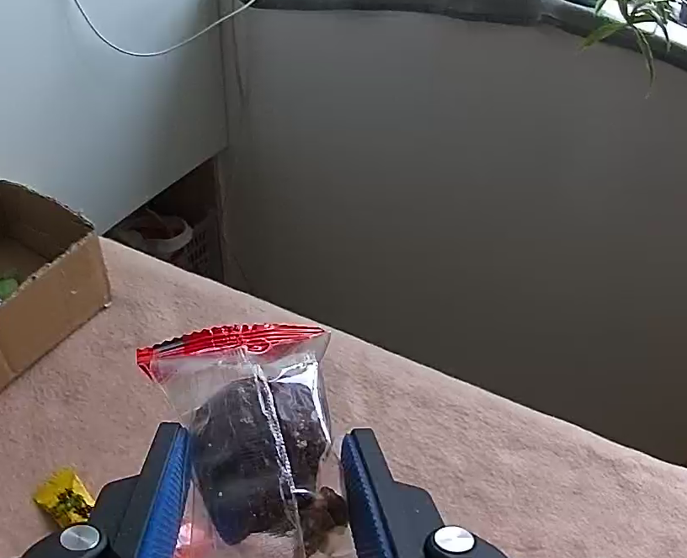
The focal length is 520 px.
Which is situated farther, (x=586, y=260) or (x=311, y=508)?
(x=586, y=260)

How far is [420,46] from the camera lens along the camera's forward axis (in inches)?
24.19

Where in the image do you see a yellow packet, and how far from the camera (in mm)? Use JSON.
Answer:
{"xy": [64, 497], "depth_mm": 227}

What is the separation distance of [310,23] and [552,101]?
33.7 centimetres

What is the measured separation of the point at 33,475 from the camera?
0.782 ft

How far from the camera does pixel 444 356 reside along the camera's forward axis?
2.879ft

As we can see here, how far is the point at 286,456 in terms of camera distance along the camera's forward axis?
10.7 centimetres

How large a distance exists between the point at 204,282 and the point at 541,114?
464 millimetres

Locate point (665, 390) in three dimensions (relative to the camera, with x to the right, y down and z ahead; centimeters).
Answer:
(53.5, 16.9, 71.5)

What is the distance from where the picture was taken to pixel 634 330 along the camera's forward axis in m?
0.690

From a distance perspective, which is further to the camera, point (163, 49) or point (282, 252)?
point (282, 252)

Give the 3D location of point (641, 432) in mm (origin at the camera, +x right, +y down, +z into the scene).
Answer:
(537, 254, 777)

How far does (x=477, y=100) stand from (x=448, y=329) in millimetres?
378

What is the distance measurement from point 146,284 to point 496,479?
0.278m

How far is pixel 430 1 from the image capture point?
57.4 cm

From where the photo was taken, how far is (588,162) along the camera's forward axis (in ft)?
1.958

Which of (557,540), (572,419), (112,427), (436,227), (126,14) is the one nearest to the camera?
(557,540)

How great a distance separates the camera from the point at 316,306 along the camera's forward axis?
954 mm

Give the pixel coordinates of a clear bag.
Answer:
(249,443)
